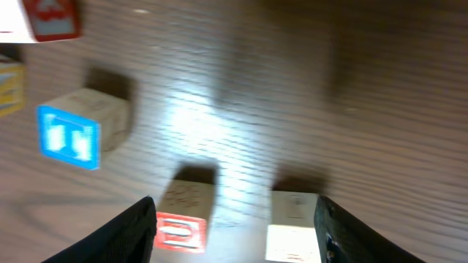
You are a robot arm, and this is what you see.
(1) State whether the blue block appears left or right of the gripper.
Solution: left
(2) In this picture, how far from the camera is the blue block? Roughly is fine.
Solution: roughly 0.11 m
